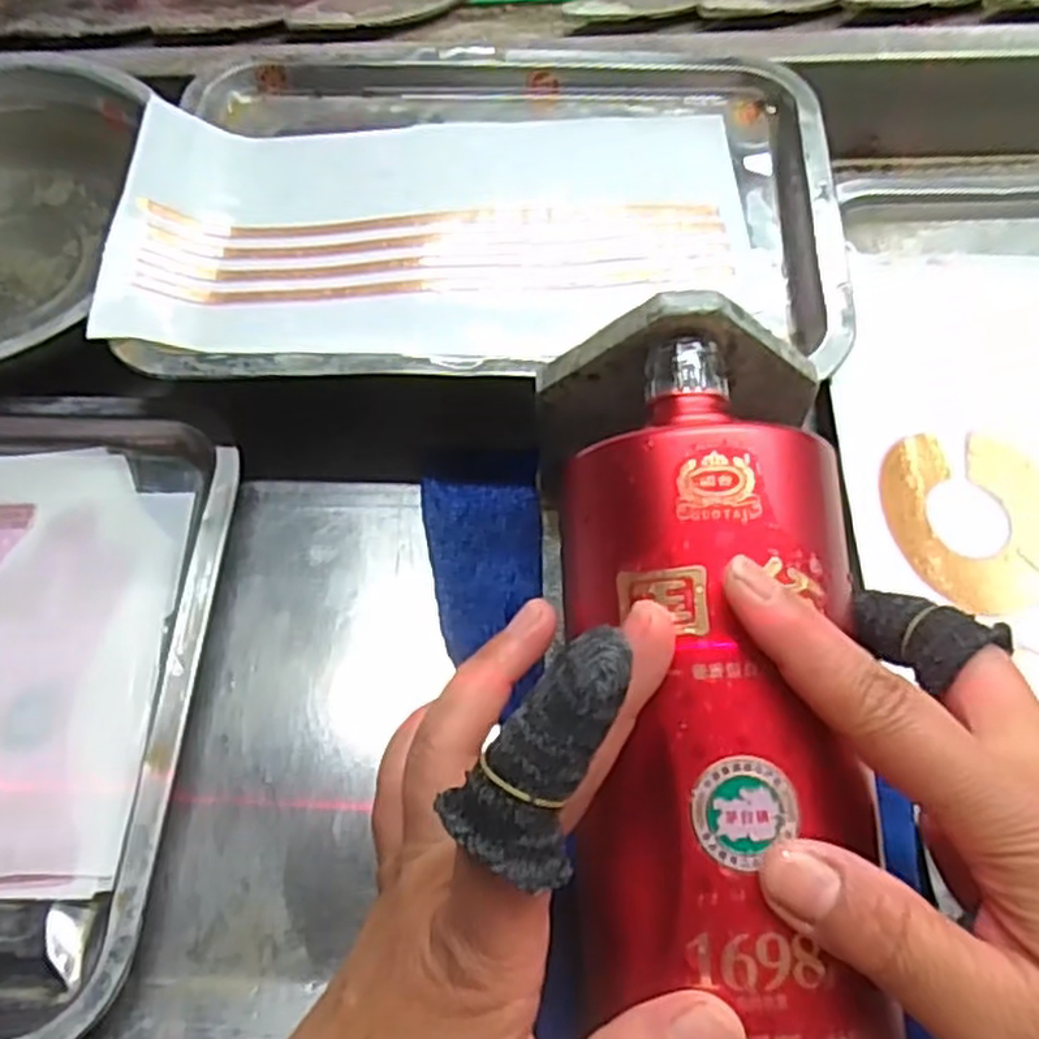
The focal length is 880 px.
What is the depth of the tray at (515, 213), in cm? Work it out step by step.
Edges: (110, 227), (843, 227)
Actual size ≈ 33.1 cm
Size in pixels = 843 - 110 = 733 px
Distance = focal length * actual size / size in pixels = 880 * 33.1 / 733 = 39.7 cm
